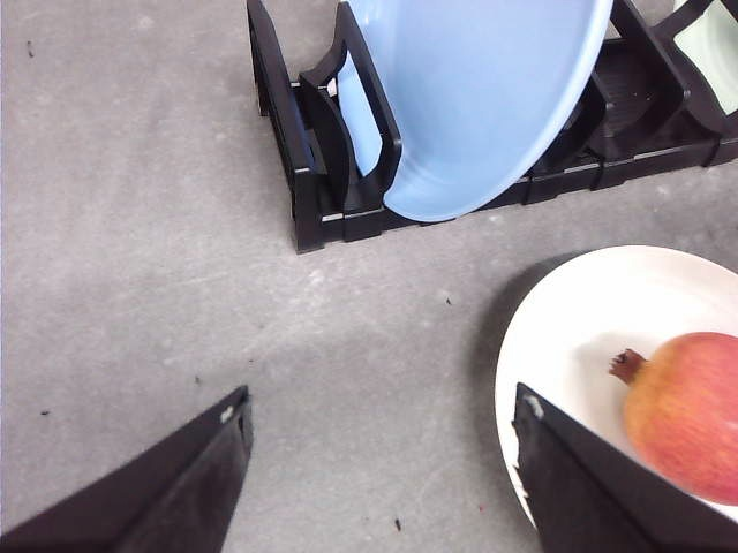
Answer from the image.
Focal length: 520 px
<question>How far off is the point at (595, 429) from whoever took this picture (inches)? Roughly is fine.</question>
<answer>Around 12 in.</answer>
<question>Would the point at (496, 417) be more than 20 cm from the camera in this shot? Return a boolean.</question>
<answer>True</answer>
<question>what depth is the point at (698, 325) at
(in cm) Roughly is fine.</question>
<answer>Around 32 cm.</answer>
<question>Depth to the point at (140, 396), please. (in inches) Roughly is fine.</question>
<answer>Around 11 in.</answer>
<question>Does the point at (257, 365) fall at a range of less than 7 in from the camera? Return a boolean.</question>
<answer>False</answer>
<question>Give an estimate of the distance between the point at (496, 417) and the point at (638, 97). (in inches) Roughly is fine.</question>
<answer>Around 10 in.</answer>
